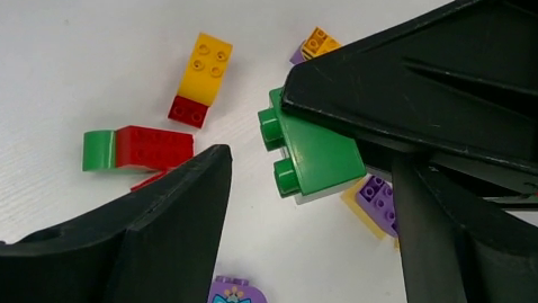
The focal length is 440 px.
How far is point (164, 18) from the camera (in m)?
0.433
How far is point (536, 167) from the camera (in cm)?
11.3
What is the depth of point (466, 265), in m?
0.071
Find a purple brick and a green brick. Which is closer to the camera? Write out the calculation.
Purple brick: at (373, 198), depth ≈ 42.5 cm
Green brick: at (98, 149), depth ≈ 34.5 cm
Depths: 34.5 < 42.5
Closer: green brick
